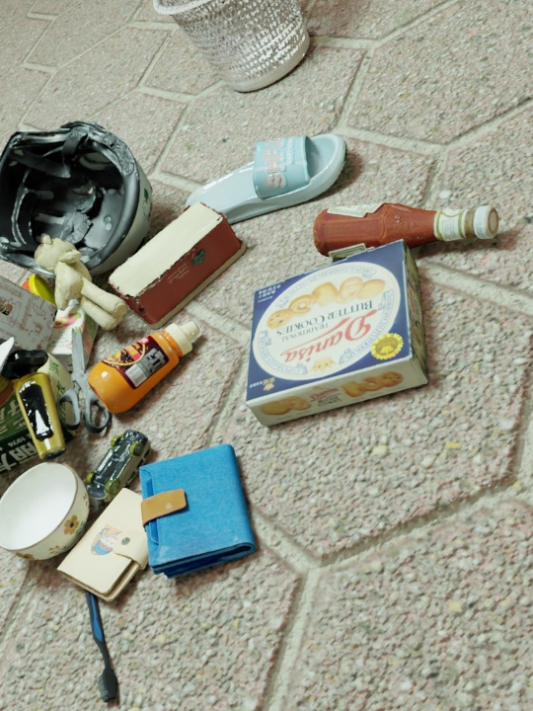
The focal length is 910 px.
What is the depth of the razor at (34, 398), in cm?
105.7
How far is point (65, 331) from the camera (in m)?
1.22
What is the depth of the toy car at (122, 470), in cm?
101.5
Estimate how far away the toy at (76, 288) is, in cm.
119.5
